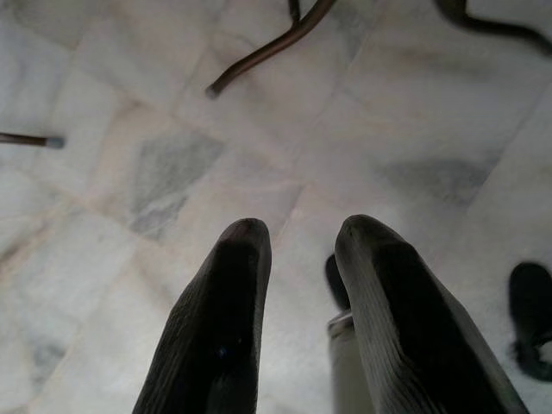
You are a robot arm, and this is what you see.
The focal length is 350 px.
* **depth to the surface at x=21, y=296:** 77.2 centimetres
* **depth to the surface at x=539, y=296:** 58.8 centimetres
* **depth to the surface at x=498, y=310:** 60.3 centimetres
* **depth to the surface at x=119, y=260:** 73.0 centimetres
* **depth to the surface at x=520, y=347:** 59.2 centimetres
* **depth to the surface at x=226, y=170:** 69.7 centimetres
